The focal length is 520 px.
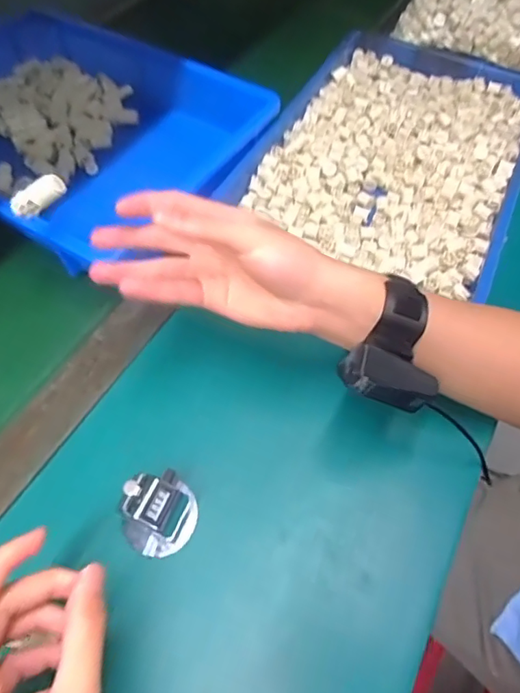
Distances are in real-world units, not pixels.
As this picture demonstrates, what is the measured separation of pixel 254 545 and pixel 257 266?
0.679 ft

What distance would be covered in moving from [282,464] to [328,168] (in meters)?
0.33

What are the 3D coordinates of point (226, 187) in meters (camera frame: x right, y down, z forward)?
(-0.037, -0.179, 0.564)

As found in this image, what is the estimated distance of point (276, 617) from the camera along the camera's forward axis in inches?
15.36

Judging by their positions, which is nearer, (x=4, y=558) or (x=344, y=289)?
(x=4, y=558)

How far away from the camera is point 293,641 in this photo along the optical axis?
384mm

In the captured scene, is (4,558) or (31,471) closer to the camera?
(4,558)

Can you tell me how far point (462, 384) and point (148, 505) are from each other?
250mm

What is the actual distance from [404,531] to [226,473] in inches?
5.62

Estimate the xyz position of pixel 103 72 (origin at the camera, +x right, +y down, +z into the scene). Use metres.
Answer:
(-0.216, -0.378, 0.680)

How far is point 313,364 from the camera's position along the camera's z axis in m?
0.46

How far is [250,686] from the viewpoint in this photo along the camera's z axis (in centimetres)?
37.2

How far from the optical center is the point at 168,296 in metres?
0.37

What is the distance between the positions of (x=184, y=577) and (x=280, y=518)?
0.254 feet

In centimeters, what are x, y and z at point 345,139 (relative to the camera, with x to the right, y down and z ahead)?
(10.4, -25.1, 59.1)

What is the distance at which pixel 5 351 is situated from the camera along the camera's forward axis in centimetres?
50.5

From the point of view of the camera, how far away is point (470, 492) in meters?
0.43

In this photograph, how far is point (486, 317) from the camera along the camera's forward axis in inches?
15.54

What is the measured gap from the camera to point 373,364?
34.9cm

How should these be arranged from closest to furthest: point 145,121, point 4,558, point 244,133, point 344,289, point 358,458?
point 4,558, point 344,289, point 358,458, point 244,133, point 145,121

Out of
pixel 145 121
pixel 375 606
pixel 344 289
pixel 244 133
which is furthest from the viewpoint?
pixel 145 121

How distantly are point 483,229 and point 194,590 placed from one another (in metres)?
0.41

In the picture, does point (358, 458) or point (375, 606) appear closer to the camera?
point (375, 606)
